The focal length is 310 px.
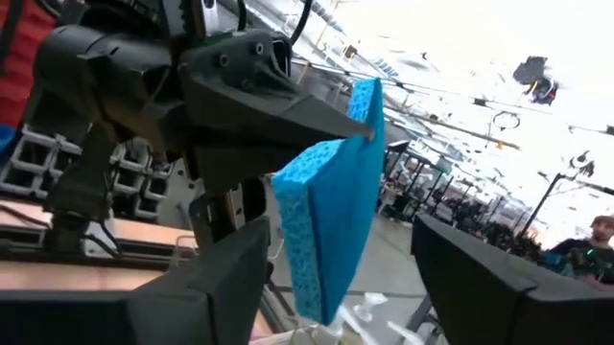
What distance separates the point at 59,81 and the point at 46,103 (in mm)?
28

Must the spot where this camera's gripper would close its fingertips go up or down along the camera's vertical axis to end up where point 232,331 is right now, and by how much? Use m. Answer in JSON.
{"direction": "down", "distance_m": 0.018}

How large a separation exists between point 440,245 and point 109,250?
646mm

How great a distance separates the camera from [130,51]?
0.161m

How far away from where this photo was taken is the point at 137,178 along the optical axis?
6.804ft

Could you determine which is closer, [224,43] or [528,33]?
[224,43]

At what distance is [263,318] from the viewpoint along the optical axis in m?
0.641

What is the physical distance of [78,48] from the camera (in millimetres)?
174

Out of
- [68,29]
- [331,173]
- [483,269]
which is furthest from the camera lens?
[68,29]

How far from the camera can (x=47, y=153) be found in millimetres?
1779

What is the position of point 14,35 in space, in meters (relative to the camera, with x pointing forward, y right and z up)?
(1.796, -1.719, 0.811)

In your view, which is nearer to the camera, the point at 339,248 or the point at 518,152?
the point at 339,248

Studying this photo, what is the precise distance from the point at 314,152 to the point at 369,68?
5344 millimetres

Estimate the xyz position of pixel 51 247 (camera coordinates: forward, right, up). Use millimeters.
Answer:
(514, -433, -124)

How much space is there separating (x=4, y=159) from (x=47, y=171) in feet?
0.665

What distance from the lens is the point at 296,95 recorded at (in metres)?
0.139

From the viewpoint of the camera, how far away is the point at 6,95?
1.868 meters

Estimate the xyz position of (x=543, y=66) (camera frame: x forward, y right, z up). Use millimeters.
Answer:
(3760, 2896, 1327)

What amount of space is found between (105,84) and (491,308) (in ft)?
0.629

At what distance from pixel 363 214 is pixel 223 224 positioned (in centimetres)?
10.4

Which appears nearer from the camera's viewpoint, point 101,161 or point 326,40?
point 101,161

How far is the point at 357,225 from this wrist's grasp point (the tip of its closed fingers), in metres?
0.021

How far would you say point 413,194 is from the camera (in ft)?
17.986

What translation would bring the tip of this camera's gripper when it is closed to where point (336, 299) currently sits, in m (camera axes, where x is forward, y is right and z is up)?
(0.006, 0.000, -0.028)

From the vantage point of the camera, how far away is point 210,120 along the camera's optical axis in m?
0.132

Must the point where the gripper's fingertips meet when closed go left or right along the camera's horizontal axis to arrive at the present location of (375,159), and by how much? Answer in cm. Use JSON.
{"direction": "right", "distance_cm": 2.0}

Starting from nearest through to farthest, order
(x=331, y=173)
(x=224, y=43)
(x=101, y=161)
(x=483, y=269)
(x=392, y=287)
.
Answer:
(x=483, y=269) < (x=331, y=173) < (x=224, y=43) < (x=101, y=161) < (x=392, y=287)
